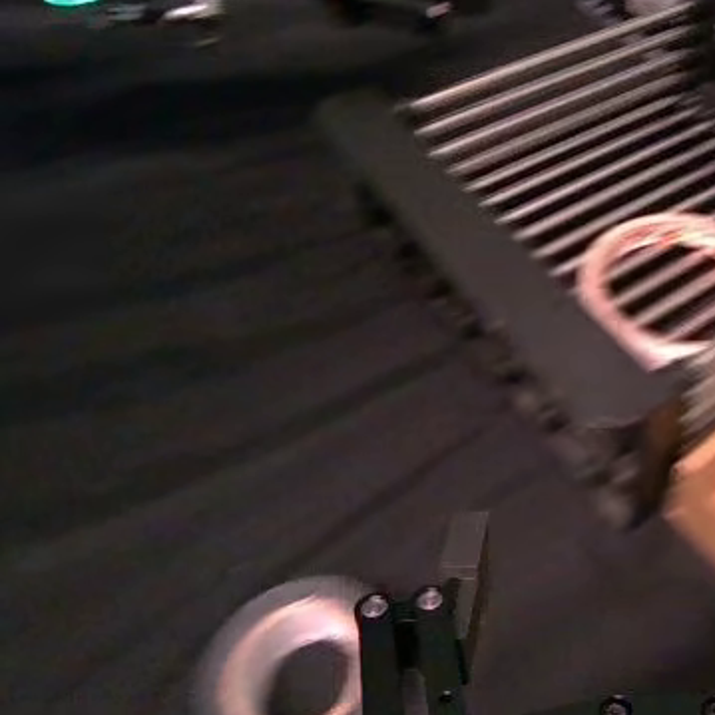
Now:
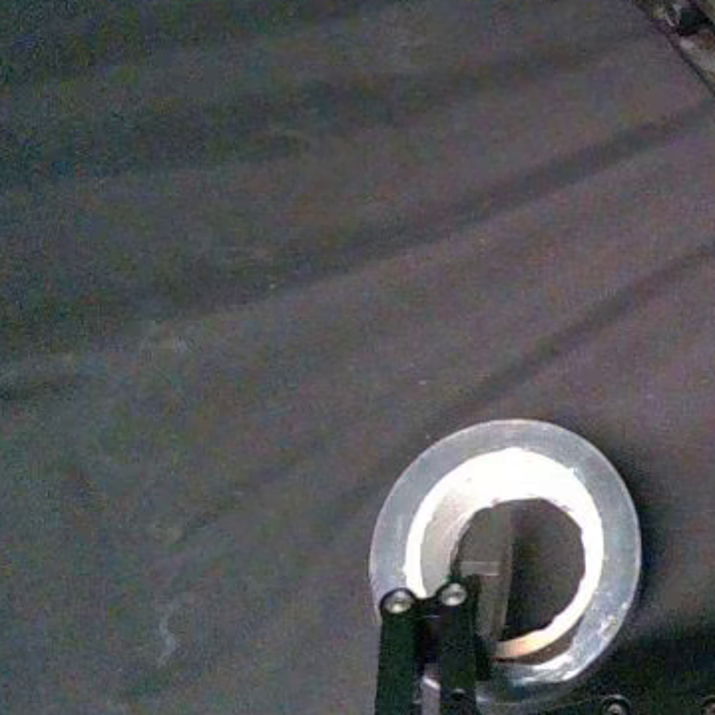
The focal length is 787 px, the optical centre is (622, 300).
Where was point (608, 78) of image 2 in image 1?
[381, 332]
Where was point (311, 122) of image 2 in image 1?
[152, 378]
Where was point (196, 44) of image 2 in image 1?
[54, 322]
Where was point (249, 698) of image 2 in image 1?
out of view
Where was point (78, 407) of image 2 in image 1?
out of view
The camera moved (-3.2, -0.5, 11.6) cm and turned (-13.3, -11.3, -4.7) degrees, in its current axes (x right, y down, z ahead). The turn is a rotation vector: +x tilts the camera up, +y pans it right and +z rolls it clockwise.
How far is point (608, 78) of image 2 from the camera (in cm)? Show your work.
Match in image 1: (381, 332)
Lens distortion: small
Without the rotation = (381, 332) rotated by (13.3, 11.3, 4.7) degrees = (546, 136)
Disparity in x = 546 - 608 = -62 px
Pixels from centre = 546 - 622 = -76 px
Depth = (focal length · move right - pixels from centre · move ahead) / disparity = (787 · (-3.2) - (-76) · 11.6) / (-62) = (-2518.4 - (-881.6)) / (-62) = -1636.8 / (-62) = 26.4 cm
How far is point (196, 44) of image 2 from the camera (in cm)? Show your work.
Match in image 1: (54, 322)
Lens distortion: too large to triangulate
Depth by eye ≈ 28.3 cm
